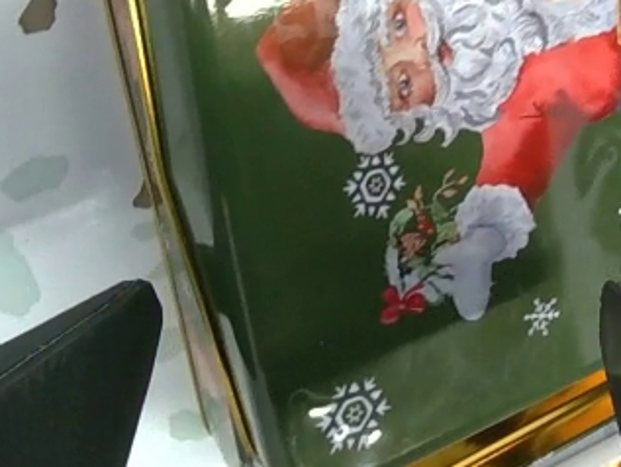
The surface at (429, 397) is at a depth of 15.3 cm.
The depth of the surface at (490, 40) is 13.0 cm.
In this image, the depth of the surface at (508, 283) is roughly 15.1 cm.
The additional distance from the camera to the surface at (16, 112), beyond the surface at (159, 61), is 4.5 cm.
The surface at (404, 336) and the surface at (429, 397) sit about 1.7 cm from each other.
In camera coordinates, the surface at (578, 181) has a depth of 14.9 cm.
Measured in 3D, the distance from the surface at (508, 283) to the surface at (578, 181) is 2.5 cm.
